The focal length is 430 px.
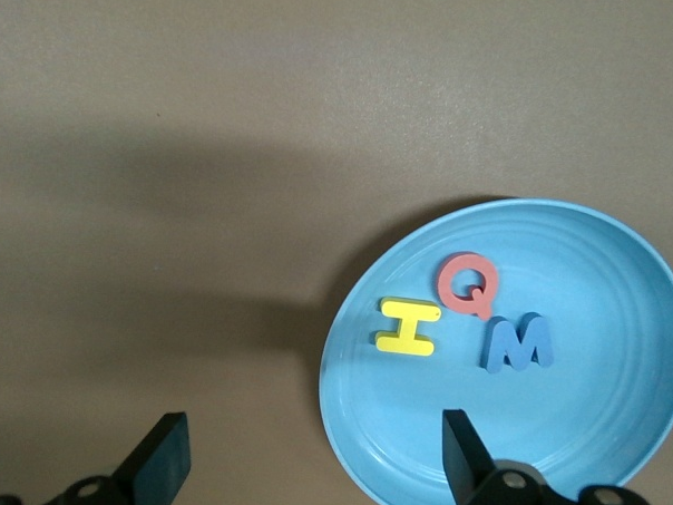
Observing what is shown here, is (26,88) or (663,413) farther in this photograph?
(663,413)

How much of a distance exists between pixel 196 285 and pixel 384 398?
0.393ft

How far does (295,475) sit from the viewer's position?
0.842 feet

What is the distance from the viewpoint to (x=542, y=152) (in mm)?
215

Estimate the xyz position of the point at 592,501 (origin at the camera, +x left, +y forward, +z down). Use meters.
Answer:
(-0.056, 0.092, 0.055)

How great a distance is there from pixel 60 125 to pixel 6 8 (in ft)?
0.17

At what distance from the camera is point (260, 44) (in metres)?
0.20

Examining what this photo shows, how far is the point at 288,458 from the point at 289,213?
0.15 meters

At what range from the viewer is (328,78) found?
205 millimetres

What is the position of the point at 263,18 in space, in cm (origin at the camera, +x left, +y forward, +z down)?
(3.3, 19.9, -10.7)

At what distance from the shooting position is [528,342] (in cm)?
22.8

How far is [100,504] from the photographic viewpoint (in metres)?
0.10

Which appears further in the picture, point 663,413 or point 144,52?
point 663,413

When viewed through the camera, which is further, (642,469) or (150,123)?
(642,469)

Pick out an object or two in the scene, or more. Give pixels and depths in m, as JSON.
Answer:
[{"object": "blue plate", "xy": [610, 437], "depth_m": 0.239}]

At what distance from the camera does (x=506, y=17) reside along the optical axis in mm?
200

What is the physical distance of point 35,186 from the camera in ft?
0.70

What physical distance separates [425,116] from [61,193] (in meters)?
0.18
